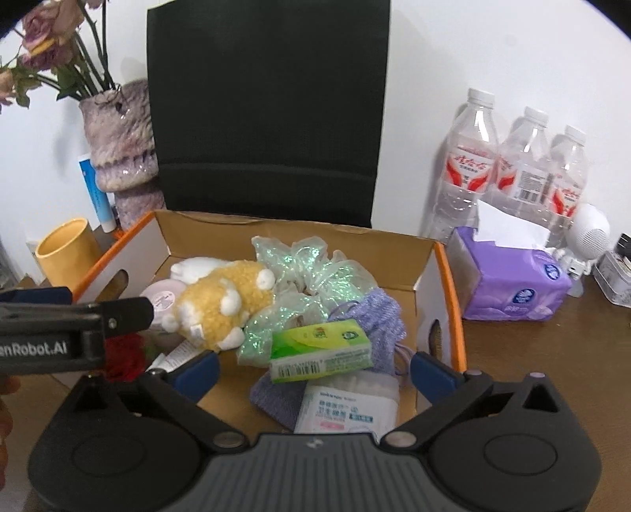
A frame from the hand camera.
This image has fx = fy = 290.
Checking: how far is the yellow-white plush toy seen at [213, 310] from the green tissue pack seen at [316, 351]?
around 80 millimeters
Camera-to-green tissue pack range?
around 180 millimeters
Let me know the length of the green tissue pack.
around 64 millimeters
